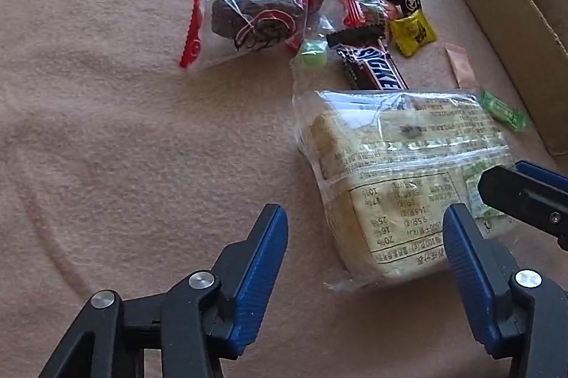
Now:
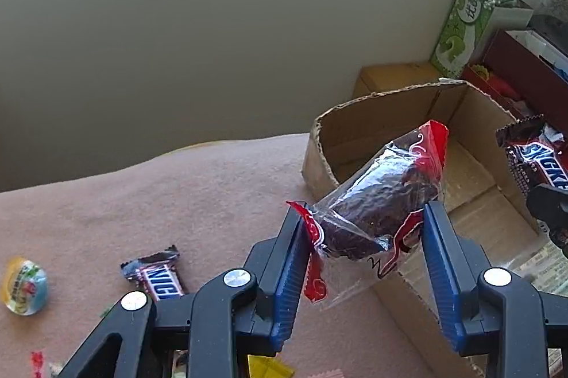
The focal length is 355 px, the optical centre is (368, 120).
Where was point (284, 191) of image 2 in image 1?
out of view
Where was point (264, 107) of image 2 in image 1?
out of view
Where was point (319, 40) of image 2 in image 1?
out of view
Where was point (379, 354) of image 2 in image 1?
[484, 56]
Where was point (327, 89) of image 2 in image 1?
out of view
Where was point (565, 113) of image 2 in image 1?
out of view
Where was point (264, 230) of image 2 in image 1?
out of view
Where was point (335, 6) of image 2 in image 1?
out of view
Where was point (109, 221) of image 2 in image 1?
out of view
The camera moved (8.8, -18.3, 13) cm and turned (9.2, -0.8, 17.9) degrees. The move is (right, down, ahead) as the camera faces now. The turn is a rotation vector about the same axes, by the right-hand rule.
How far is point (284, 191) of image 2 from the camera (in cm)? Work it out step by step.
Match in image 1: out of view, so can't triangulate
Estimated depth ≈ 25.6 cm
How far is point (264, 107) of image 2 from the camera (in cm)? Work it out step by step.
Match in image 1: out of view, so can't triangulate
Estimated depth ≈ 78.4 cm
